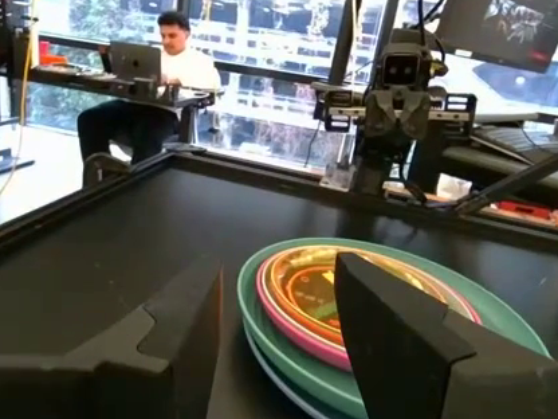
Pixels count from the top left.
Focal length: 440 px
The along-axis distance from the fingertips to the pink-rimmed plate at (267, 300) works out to 8.6 inches.
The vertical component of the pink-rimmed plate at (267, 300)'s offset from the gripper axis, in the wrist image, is 6.1 inches down.
